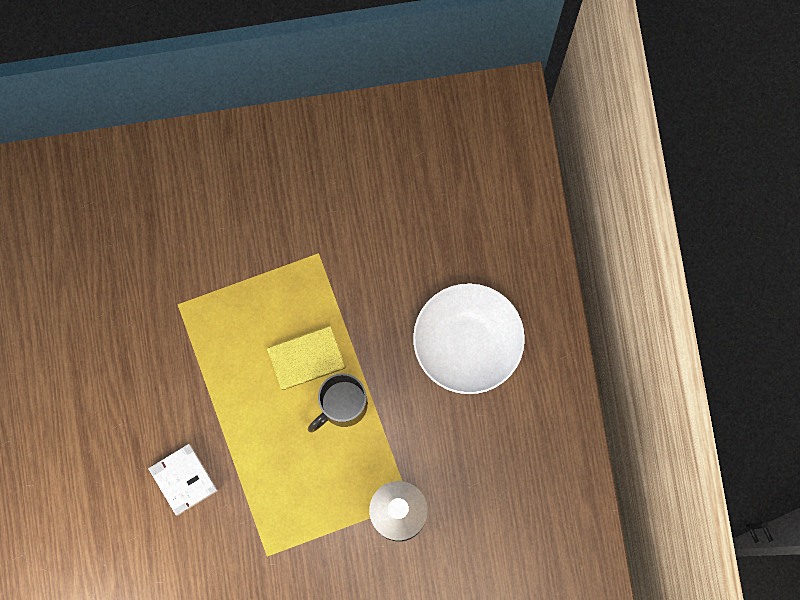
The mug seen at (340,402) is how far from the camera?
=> 9.9 ft
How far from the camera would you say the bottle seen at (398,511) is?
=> 8.8 ft
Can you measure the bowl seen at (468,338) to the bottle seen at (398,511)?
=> 1.4 ft
